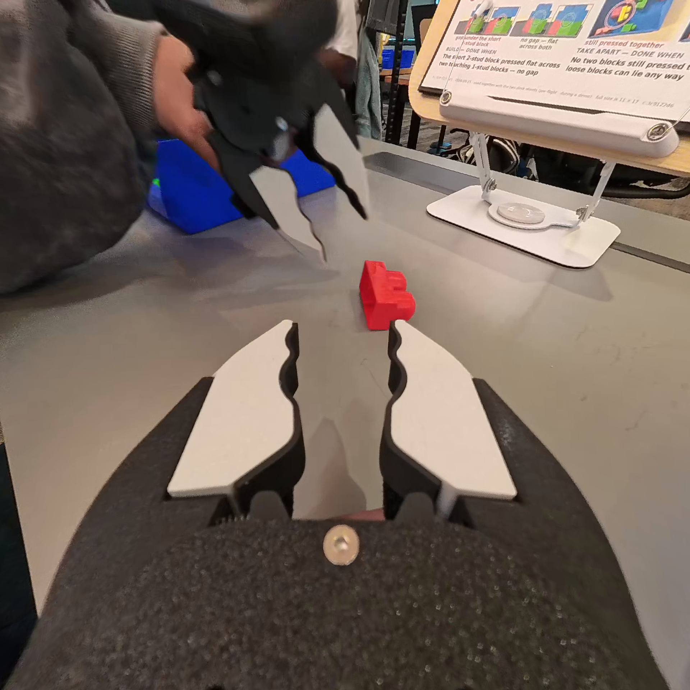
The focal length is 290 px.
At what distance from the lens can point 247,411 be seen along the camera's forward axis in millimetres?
80

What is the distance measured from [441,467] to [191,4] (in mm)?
197

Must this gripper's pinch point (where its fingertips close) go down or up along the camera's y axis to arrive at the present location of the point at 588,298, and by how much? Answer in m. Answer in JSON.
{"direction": "up", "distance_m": 0.038}

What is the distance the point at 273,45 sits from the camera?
11.0 centimetres

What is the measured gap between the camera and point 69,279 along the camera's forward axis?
0.990 feet

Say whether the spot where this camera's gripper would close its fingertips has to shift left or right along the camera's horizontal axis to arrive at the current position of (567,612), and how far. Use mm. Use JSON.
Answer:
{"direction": "right", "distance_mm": 33}

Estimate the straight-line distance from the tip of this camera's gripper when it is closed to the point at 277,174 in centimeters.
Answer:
14.0

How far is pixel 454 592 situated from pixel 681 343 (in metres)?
0.350

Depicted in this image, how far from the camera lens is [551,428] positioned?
19.5 cm

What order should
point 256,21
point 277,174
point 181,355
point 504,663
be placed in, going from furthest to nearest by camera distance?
point 181,355
point 277,174
point 256,21
point 504,663

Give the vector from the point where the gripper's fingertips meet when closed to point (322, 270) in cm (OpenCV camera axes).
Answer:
(-2.4, -7.4, 17.9)

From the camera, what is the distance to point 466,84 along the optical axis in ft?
1.024

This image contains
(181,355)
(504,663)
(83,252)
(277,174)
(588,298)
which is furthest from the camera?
(588,298)

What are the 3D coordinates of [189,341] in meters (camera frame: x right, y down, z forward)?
(-0.132, -0.003, 0.244)

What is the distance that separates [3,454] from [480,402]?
0.394 metres

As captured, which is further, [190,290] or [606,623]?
[190,290]

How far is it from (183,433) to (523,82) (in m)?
0.410

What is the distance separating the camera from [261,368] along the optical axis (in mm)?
95

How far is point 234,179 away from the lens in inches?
7.78

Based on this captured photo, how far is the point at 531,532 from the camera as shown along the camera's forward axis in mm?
55

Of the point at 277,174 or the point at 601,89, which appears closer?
the point at 277,174

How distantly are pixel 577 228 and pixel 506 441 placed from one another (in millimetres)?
461

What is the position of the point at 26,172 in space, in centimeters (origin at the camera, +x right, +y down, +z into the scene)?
(-22.2, -12.0, 20.2)

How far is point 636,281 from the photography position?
0.317 meters

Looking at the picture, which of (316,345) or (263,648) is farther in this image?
(316,345)

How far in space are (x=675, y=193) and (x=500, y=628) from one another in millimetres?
2005

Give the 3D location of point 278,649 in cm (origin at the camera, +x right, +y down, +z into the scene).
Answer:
(-0.9, 4.1, 3.9)
